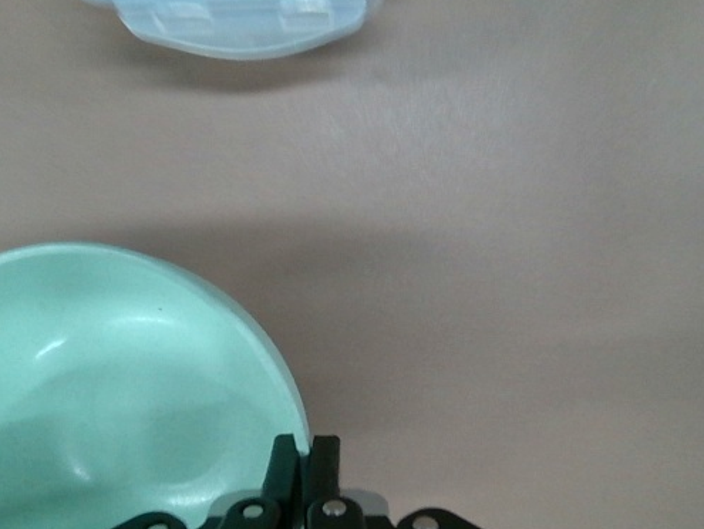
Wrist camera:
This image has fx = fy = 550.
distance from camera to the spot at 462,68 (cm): 25
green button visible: no
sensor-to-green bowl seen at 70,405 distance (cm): 22
